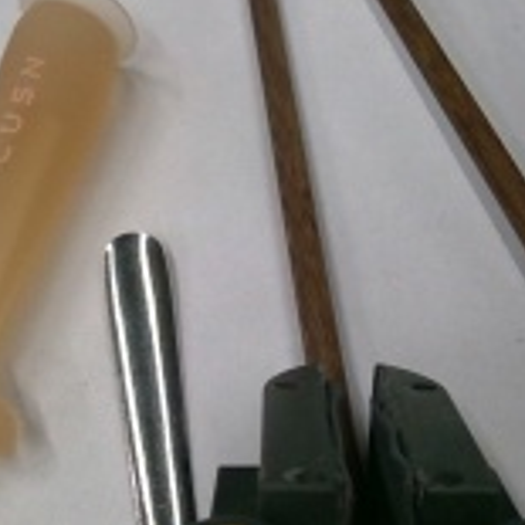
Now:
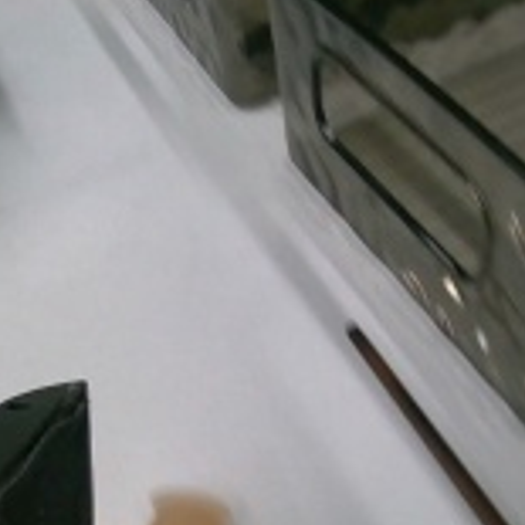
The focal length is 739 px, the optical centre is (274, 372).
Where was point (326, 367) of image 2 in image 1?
out of view
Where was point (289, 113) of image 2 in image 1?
out of view
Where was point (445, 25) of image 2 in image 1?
out of view
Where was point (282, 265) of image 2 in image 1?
out of view
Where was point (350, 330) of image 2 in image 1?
out of view
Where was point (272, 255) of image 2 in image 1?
out of view
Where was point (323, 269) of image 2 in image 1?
out of view
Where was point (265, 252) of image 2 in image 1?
out of view
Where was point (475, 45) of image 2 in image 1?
out of view
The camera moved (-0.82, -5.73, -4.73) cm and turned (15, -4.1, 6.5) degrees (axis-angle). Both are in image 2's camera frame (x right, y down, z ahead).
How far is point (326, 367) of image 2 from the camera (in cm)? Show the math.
Match in image 1: out of view, so can't triangulate
Depth: about 22.0 cm
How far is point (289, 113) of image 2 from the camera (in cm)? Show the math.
Match in image 1: out of view, so can't triangulate
Depth: about 25.3 cm
